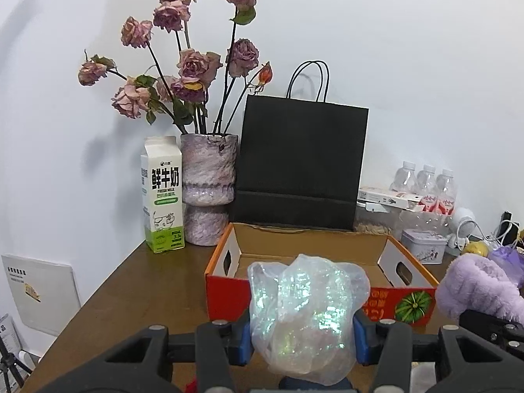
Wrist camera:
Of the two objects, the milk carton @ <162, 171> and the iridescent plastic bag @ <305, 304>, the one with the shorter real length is the iridescent plastic bag.
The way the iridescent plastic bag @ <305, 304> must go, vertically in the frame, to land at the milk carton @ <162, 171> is up.
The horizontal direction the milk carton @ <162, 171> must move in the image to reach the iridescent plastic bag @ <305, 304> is right.
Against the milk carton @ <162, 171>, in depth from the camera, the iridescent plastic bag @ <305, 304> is closer.
